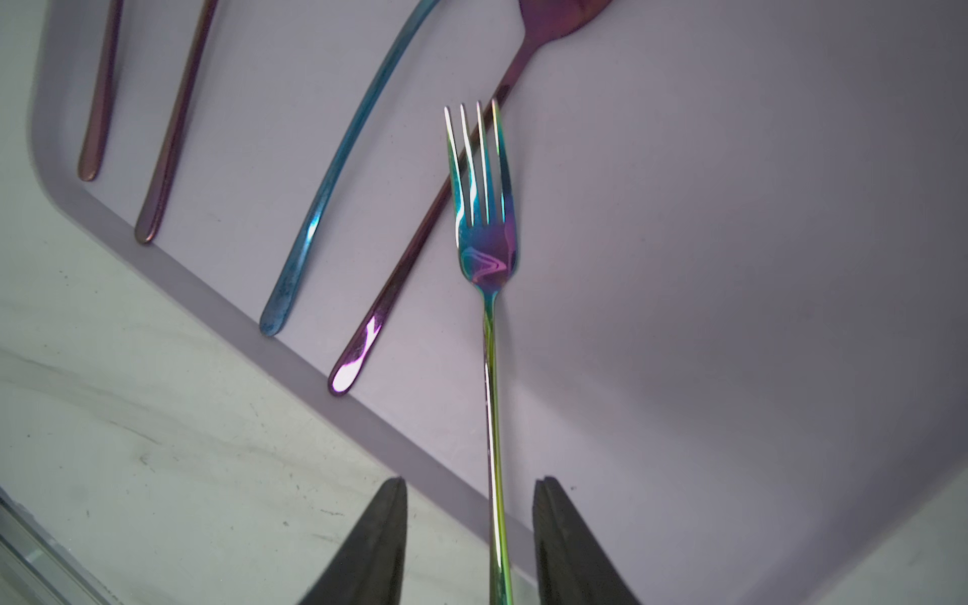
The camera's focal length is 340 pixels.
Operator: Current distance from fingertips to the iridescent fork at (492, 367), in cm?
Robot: 5.0 centimetres
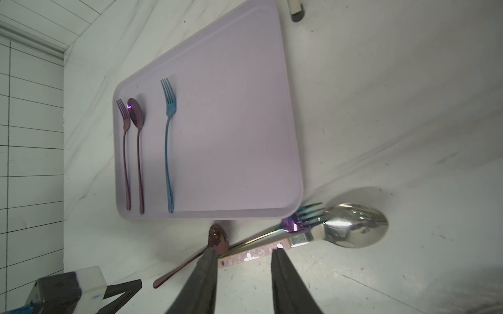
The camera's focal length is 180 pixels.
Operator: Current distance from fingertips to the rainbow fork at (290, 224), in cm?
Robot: 12.6 centimetres
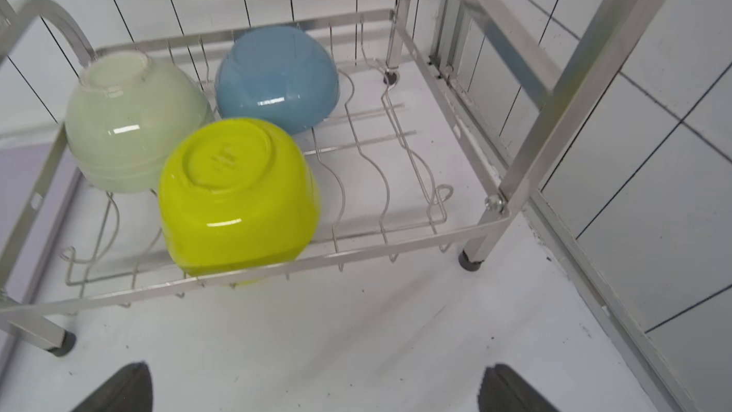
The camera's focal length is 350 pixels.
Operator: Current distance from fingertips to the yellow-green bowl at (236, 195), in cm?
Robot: 11.8 centimetres
